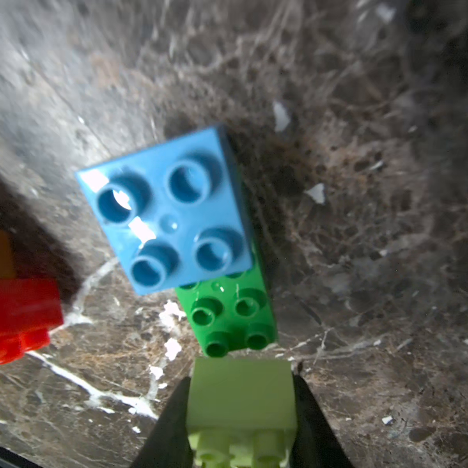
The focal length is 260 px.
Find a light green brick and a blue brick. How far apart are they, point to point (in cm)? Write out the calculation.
Light green brick: at (241, 390), depth ≈ 8.1 cm
Blue brick: at (170, 211), depth ≈ 5.8 cm
Difference in the image plane ≈ 5.2 cm
Depth difference = 8.1 - 5.8 = 2.3 cm
Total distance = √(difference in the image plane² + depth difference²) = √(5.2² + 2.3²) = 5.7 cm
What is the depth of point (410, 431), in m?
0.168
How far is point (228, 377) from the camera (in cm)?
8.4
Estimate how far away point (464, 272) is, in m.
0.112
